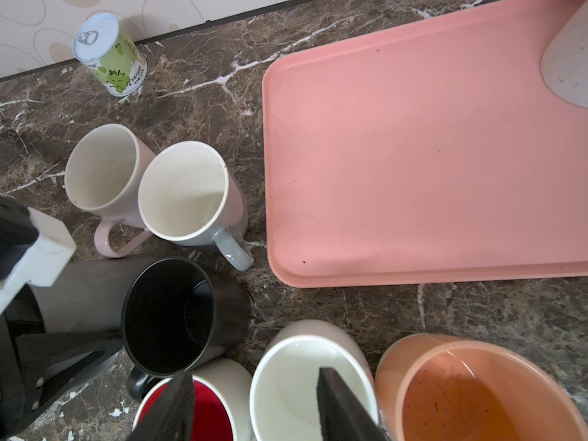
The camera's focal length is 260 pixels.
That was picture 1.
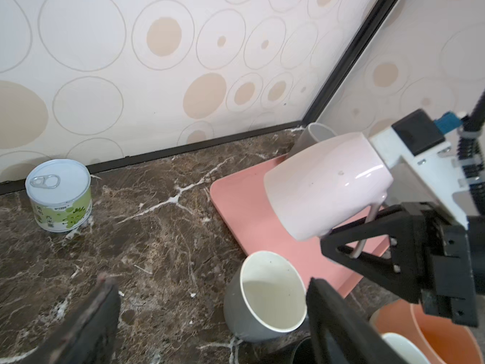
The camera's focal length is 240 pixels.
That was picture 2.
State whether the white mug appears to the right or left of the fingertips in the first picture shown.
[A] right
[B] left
[B] left

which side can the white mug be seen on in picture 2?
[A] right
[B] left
[A] right

